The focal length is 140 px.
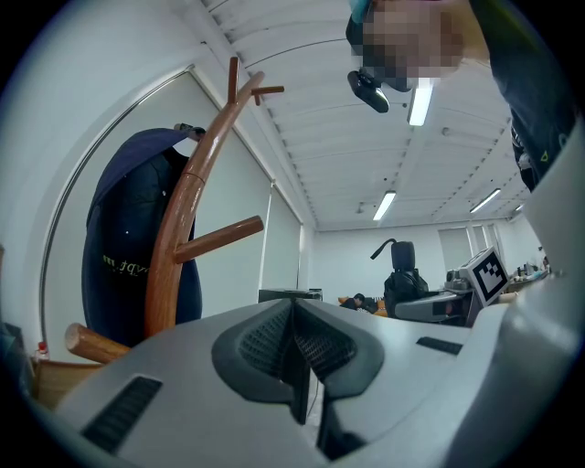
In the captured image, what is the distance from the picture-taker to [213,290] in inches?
40.70

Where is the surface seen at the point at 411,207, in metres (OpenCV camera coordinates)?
(3.376, -0.736, 3.196)

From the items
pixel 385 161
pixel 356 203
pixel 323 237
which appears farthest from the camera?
pixel 323 237

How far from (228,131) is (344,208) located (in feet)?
12.631

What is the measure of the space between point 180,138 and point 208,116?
1430 millimetres

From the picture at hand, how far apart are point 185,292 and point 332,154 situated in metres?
2.482

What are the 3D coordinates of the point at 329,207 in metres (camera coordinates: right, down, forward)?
(0.994, -0.685, 3.690)

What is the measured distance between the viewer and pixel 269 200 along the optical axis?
210.8 cm

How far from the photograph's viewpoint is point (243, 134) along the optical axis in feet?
4.593

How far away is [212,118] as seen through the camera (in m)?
0.996

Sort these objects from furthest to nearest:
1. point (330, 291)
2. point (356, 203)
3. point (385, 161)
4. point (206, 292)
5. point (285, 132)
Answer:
point (330, 291), point (356, 203), point (385, 161), point (285, 132), point (206, 292)

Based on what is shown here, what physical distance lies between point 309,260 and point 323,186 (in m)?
1.891

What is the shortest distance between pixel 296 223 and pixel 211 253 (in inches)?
103.26

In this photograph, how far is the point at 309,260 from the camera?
3.582m

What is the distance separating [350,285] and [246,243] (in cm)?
356.8

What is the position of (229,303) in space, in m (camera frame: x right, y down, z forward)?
(-0.619, 0.696, 1.192)

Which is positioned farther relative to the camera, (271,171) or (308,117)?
(271,171)

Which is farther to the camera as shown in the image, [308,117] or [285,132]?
[285,132]

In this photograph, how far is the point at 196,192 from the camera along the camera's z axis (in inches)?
5.57

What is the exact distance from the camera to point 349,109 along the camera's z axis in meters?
1.323

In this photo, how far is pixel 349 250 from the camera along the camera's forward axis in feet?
13.996

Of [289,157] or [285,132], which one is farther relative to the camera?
[289,157]

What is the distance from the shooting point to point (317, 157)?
2150 millimetres
